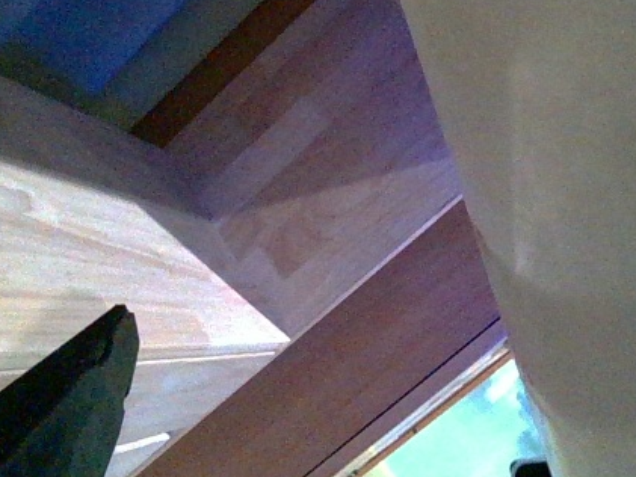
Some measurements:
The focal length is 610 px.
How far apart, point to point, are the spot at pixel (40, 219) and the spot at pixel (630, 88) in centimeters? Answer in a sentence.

The segment joining the spot at pixel (40, 219) and the spot at pixel (630, 88) has a length of 41.2 cm.

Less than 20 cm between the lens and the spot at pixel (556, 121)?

yes

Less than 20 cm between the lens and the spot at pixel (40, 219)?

no

